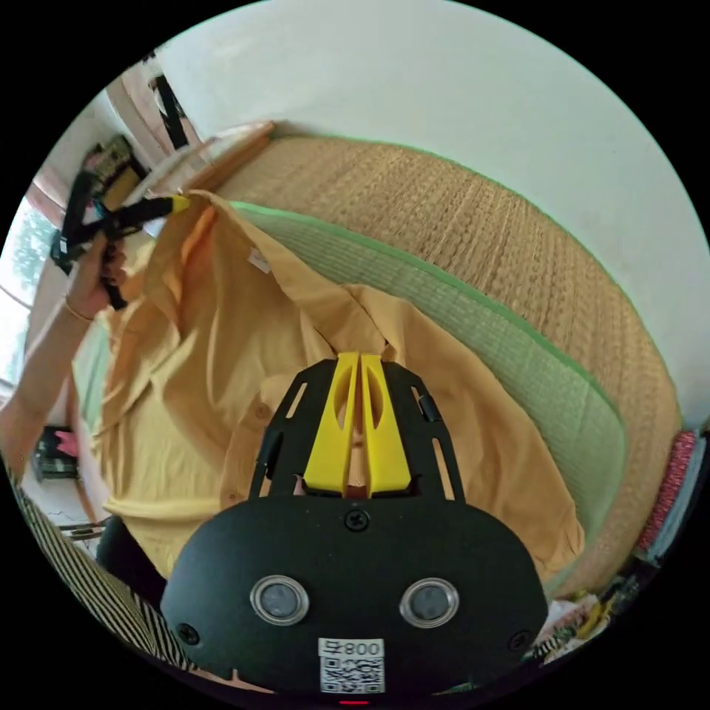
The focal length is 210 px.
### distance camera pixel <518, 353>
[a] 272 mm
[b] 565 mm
a

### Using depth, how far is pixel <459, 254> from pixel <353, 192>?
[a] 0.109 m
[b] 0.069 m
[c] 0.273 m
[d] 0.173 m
c

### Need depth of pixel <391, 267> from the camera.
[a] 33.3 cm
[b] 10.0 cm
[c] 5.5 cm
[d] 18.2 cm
a

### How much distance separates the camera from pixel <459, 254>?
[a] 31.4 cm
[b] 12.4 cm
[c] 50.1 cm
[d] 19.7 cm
a

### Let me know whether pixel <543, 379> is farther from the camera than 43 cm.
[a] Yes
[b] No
b

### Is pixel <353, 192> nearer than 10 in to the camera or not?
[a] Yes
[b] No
b

